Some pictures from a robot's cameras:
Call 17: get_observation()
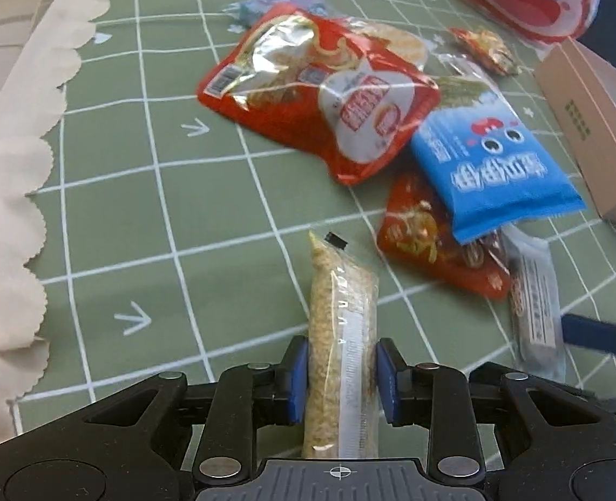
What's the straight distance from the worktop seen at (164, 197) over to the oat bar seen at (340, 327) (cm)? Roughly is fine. about 11 cm
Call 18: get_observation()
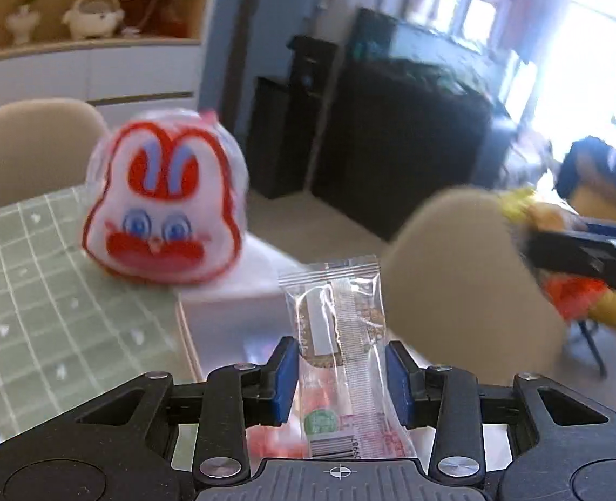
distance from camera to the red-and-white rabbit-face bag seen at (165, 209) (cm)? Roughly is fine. about 44 cm
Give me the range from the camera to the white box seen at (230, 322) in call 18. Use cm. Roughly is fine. about 43 cm
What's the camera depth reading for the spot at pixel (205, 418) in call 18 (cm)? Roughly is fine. about 8 cm
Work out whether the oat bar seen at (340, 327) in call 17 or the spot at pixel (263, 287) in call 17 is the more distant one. the spot at pixel (263, 287) in call 17
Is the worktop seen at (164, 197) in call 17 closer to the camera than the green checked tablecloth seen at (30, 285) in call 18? yes
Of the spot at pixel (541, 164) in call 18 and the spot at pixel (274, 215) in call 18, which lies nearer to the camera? the spot at pixel (274, 215) in call 18
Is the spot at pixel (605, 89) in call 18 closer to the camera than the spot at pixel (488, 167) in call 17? no
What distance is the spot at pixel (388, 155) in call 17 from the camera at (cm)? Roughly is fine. about 22 cm
